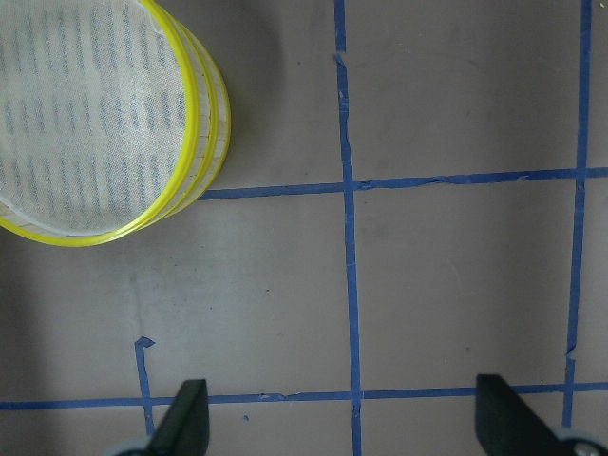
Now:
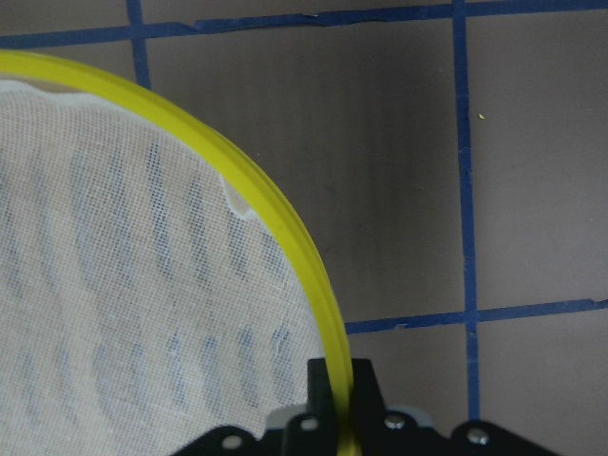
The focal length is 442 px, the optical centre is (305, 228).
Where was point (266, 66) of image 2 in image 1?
out of view
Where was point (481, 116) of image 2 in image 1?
[600, 6]
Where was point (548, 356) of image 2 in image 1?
out of view
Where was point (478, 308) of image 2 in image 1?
[587, 166]
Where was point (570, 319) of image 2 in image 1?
out of view
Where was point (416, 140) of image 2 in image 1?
[546, 24]
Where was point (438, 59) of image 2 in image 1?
out of view
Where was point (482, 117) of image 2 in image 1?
[601, 6]
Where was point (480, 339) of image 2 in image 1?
[587, 192]
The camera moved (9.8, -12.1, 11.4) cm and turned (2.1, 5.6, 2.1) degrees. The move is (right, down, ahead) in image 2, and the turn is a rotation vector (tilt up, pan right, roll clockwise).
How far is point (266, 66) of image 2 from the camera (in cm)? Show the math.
Match in image 1: out of view, so can't triangulate
Depth ~ 32.4 cm
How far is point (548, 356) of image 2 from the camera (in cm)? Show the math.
Match in image 1: out of view, so can't triangulate
Depth ~ 37.2 cm
